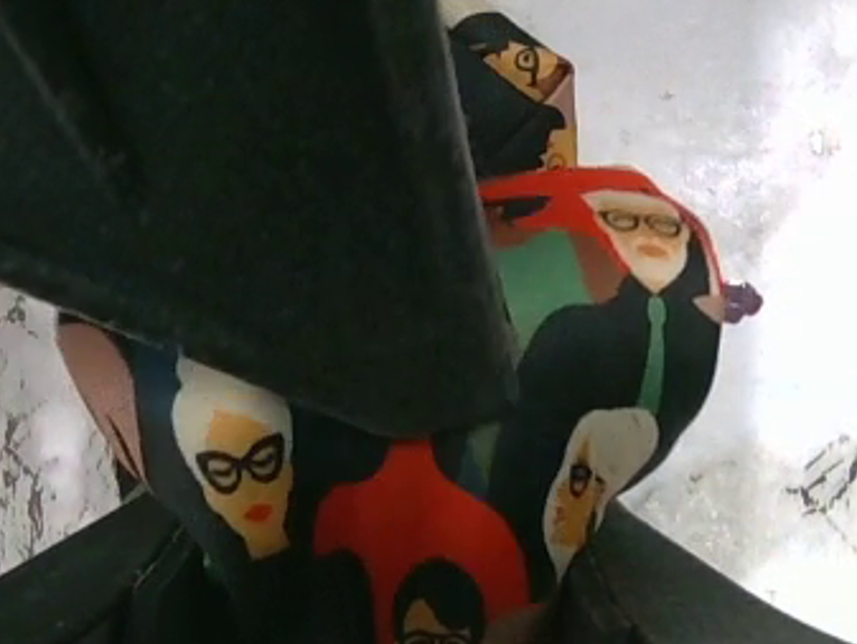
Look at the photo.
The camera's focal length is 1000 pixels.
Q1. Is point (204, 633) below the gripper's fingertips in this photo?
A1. Yes.

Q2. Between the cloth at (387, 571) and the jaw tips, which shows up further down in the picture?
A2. The cloth at (387, 571).

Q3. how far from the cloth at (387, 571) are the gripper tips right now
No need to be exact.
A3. 51 millimetres.

